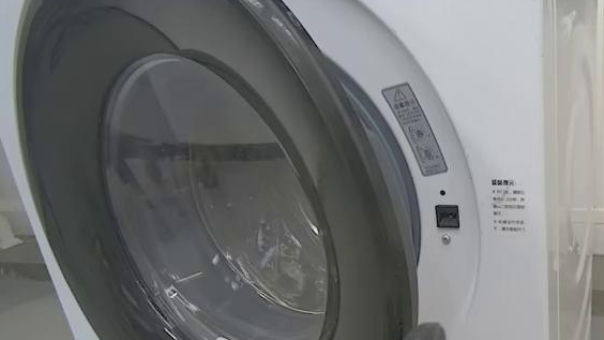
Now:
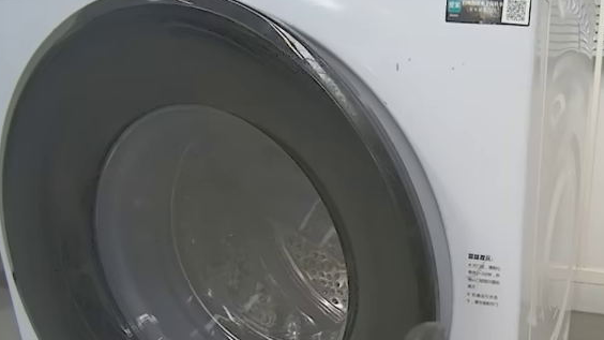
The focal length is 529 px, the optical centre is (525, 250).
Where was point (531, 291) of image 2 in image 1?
[557, 216]
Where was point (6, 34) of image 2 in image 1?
[5, 6]
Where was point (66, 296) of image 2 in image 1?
[100, 264]
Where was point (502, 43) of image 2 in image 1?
out of view
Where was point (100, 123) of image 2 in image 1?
[110, 85]
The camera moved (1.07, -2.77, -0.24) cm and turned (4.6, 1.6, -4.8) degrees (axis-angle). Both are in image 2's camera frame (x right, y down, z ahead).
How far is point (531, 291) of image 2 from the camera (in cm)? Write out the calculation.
Same point in image 1: (557, 216)
Lens distortion: small
Without the rotation = (557, 216) rotated by (-4.6, -1.6, 4.8) degrees = (543, 261)
Shift in y = 261 - 291 = -30 px
Pixels from centre = 261 - 250 = 11 px
Depth = (focal length × move down - pixels from centre × move ahead) / shift = (529 × (-2.77) - 11 × (-0.24)) / (-30) = (-1465.33 - (-2.64)) / (-30) = -1462.69 / (-30) = 48.8 cm
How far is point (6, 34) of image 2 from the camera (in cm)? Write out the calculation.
Same point in image 1: (5, 6)
Lens distortion: too large to triangulate
Depth ≈ 49.7 cm
